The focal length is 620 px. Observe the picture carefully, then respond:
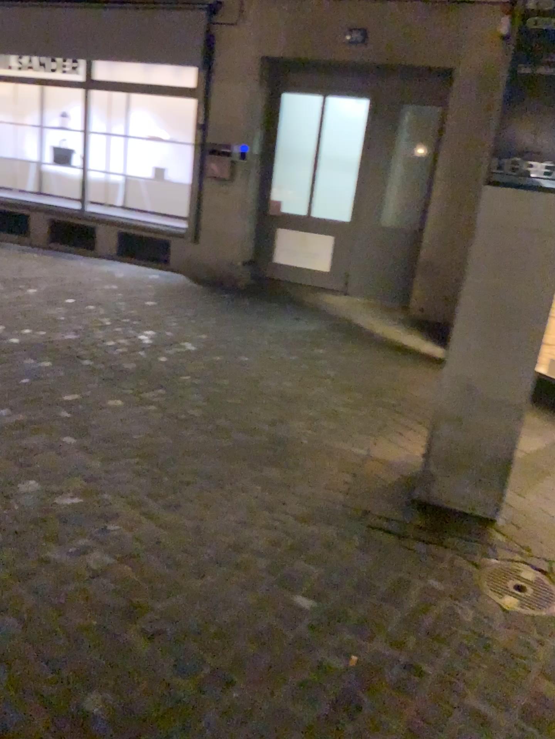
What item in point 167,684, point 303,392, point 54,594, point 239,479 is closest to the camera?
point 167,684

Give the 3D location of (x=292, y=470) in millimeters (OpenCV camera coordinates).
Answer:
(73, 516, 2922)

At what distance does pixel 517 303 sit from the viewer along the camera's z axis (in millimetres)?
2412

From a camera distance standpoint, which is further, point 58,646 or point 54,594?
point 54,594

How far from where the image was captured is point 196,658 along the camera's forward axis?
1780mm

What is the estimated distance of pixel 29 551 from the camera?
219 centimetres

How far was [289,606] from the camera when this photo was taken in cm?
201

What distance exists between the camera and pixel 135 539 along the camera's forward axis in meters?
2.30

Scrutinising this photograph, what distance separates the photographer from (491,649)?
191 cm

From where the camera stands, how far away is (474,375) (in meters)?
2.54

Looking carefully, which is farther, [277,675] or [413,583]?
[413,583]

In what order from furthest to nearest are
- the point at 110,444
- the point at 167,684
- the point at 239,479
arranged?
1. the point at 110,444
2. the point at 239,479
3. the point at 167,684

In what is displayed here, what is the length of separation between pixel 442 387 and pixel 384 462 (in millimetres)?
650

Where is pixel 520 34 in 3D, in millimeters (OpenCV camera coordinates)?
(876, -1175, 2225)

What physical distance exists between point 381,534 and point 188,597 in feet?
2.74

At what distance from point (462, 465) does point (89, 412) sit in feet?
6.49

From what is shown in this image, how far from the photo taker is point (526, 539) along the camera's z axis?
253 centimetres

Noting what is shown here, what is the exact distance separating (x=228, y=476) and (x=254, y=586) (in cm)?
78

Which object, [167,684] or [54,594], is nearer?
[167,684]

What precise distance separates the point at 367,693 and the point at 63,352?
3.28 meters

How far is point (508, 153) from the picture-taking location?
2311 millimetres

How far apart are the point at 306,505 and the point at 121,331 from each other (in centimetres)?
279

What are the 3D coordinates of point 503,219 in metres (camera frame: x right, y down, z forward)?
(0.86, -0.54, 2.36)
